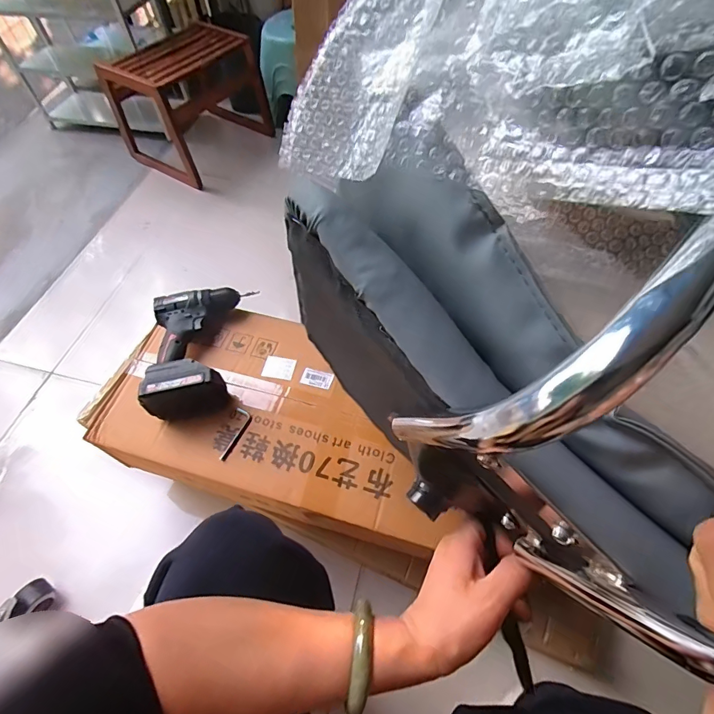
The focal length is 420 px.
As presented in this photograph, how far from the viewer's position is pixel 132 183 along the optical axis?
1442mm

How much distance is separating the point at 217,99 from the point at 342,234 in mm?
1556

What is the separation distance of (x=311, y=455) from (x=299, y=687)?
0.363 m

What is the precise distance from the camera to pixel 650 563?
0.657ft

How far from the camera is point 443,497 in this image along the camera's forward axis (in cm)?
34.3

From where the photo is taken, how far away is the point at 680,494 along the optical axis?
0.201m

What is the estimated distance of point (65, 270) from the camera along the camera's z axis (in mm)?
1179

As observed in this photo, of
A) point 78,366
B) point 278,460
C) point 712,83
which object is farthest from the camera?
point 78,366

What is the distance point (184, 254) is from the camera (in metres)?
1.470

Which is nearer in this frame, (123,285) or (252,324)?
(252,324)

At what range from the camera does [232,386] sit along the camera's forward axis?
0.680m

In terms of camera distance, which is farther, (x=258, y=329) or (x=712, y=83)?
(x=258, y=329)

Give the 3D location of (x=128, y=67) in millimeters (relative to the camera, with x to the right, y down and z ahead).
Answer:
(-666, -843, 1235)

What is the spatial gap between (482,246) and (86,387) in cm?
107.3

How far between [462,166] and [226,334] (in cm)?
61.5

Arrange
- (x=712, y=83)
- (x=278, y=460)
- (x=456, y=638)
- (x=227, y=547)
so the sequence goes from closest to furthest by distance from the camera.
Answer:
(x=712, y=83) → (x=456, y=638) → (x=227, y=547) → (x=278, y=460)

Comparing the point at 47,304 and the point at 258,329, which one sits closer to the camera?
the point at 258,329

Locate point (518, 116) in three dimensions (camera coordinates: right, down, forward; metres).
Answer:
(0.064, -0.096, 0.169)

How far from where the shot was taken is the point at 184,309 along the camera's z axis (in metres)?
0.723

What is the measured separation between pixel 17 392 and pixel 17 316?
10.07 inches

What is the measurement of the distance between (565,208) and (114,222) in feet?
4.512

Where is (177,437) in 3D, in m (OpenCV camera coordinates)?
(-0.277, 0.124, 0.653)

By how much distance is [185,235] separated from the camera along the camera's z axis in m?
1.425
